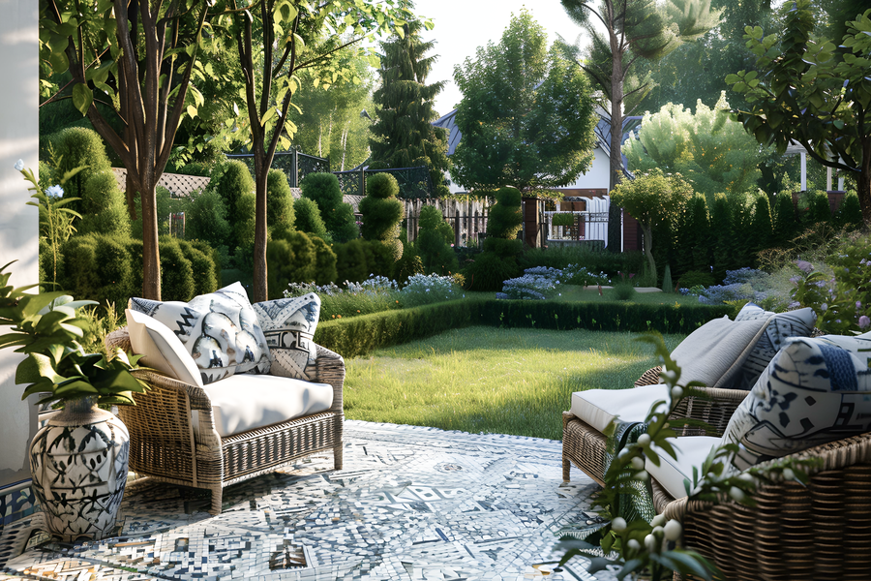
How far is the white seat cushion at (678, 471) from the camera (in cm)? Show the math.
Edges: (651, 443), (720, 443)
Physical span ≈ 23.2 cm
Span in the image = 720 - 651 = 69 px
Focal length ≈ 640 px
Distance from the camera = focal length × physical span / span in the image = 640 × 23.2 / 69 = 215.2 cm
